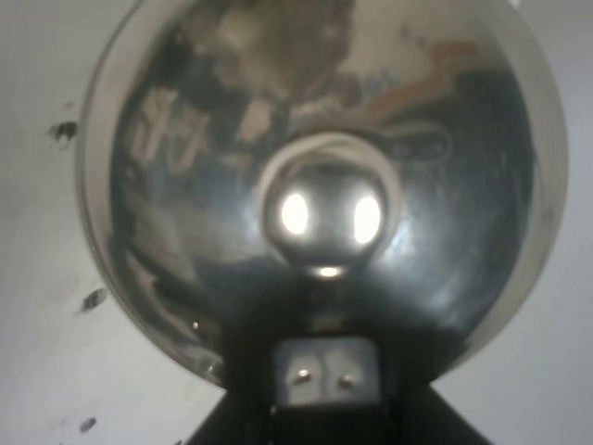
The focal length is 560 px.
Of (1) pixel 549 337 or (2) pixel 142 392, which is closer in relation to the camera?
(2) pixel 142 392

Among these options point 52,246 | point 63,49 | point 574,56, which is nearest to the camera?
point 63,49

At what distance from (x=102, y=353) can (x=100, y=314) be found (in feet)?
0.09

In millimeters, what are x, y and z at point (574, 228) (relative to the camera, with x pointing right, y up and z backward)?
(192, -2, -386)

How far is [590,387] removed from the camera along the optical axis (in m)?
0.43

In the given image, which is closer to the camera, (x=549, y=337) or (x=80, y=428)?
(x=80, y=428)

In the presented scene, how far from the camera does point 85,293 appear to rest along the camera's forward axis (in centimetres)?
23.4

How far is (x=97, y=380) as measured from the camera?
27.2 cm

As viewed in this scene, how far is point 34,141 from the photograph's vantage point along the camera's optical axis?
18.0 cm

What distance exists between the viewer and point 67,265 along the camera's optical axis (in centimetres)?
21.8

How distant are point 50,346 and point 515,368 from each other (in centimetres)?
35.5

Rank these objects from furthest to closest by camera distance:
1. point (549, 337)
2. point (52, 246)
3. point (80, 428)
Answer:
point (549, 337), point (80, 428), point (52, 246)

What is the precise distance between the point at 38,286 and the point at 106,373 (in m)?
0.08

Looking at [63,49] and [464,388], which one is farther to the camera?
[464,388]

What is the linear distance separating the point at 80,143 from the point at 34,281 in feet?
0.19

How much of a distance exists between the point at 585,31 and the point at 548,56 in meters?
0.02

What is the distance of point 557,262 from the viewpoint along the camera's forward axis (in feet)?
1.32

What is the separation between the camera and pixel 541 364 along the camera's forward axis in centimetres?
43.8

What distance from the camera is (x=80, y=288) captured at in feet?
0.75

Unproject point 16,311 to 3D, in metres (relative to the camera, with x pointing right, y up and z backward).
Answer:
(-0.105, -0.032, -0.213)

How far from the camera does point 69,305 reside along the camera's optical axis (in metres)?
0.23

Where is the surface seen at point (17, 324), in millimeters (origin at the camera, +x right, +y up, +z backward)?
(-107, -38, -217)
